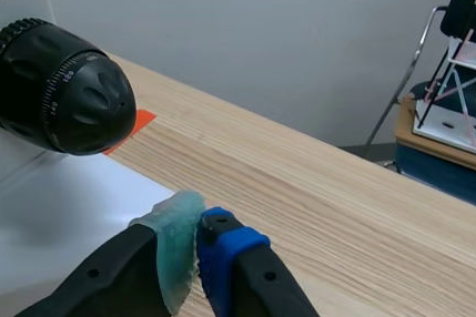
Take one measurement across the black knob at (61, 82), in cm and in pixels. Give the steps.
Physical span ~ 5.1 cm
Edges: (32, 142), (83, 40)
Span in pixels = sqrt((83 - 32)**2 + (142 - 40)**2) = 114 px
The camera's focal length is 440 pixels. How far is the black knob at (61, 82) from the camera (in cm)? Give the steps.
Distance from the camera = focal length * physical span / span in pixels = 440 * 5.1 / 114 = 19.7 cm
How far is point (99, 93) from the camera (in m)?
0.185
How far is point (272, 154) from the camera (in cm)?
39.4
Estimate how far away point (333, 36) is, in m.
1.185
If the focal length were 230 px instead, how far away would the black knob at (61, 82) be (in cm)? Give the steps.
Distance from the camera = focal length * physical span / span in pixels = 230 * 5.1 / 114 = 10.3 cm
